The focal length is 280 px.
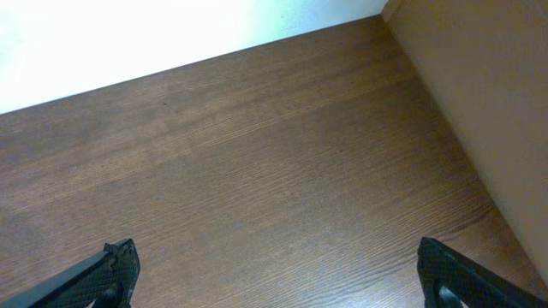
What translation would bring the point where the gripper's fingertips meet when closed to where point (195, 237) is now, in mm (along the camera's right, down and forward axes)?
(-103, 80, 282)

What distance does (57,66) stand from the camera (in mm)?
360

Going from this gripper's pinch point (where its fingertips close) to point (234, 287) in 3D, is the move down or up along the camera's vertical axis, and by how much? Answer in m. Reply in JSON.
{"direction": "down", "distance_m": 0.142}

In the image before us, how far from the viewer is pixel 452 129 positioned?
486mm

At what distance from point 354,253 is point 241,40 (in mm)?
377

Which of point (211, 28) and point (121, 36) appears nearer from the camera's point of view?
point (121, 36)

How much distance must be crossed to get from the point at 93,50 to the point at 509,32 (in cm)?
55.0

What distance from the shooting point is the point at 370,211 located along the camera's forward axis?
1.377 feet

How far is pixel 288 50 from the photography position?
0.493 meters

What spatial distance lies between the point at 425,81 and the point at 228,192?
1.347ft

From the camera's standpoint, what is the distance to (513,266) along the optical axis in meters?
0.422

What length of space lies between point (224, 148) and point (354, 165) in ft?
0.674

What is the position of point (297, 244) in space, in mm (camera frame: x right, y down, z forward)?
(37, 129, 391)

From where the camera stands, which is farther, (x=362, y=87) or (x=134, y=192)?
(x=362, y=87)

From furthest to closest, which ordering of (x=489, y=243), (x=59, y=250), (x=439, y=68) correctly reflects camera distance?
1. (x=439, y=68)
2. (x=489, y=243)
3. (x=59, y=250)

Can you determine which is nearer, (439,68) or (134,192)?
(134,192)

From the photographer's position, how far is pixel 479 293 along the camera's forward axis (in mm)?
67

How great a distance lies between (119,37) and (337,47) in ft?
1.169

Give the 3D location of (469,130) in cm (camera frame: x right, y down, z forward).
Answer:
(33.2, -3.8, 46.1)

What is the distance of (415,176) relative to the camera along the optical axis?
448mm

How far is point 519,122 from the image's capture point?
0.389 meters

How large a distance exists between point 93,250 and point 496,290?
1.369 ft

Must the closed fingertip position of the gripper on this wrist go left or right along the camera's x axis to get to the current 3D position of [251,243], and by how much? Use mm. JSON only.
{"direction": "left", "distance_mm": 28}

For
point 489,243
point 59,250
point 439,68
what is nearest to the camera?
point 59,250

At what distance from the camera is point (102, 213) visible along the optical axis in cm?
37.1

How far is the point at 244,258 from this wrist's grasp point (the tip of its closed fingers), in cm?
30.4

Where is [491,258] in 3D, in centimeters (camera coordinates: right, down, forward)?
(33.7, 16.3, 42.2)
